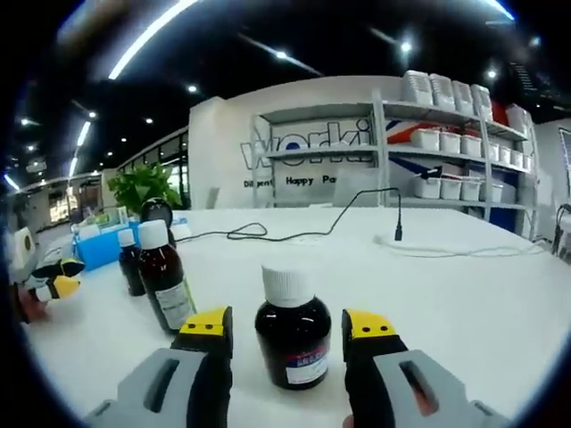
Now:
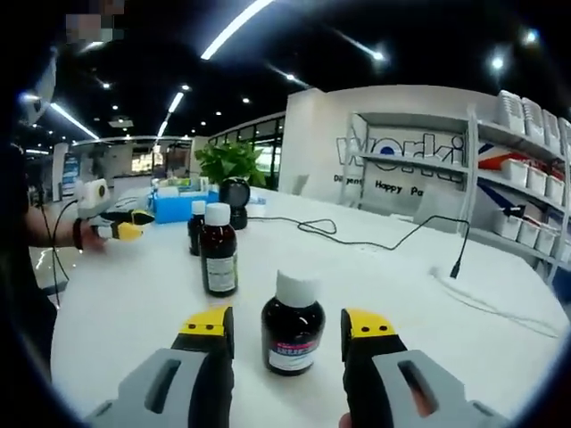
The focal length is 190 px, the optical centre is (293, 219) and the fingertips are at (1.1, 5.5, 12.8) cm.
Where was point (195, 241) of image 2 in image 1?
[135, 277]
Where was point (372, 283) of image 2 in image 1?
[327, 268]
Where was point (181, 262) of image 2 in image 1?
[126, 307]
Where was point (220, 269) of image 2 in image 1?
[174, 300]
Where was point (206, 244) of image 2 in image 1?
[149, 277]
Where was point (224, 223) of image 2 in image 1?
[163, 242]
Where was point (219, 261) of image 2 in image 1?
[169, 292]
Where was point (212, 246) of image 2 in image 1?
[157, 276]
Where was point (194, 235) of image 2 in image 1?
[130, 271]
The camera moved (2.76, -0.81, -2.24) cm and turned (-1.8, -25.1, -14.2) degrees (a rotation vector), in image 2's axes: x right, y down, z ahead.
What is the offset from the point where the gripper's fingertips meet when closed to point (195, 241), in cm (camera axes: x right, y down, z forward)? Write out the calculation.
Match in image 1: (135, 277)
Lens distortion: too large to triangulate
Depth by eye ~ 30.9 cm
Right of the camera ~ -17.6 cm
Down from the camera ~ 4.0 cm
From the fingertips = (right, down, depth) - fingertips = (-17.6, 4.0, 30.9) - (1.1, 5.5, 12.8) = (-18.7, -1.5, 18.1) cm
Between the fingers? no
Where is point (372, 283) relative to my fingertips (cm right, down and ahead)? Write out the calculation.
Match in image 1: (327, 268)
Lens distortion: too large to triangulate
Depth by eye ~ 28.0 cm
Right of the camera ~ 13.0 cm
Down from the camera ~ 10.7 cm
From the fingertips = (right, down, depth) - fingertips = (13.0, 10.7, 28.0) - (1.1, 5.5, 12.8) = (11.9, 5.2, 15.2) cm
Between the fingers? no
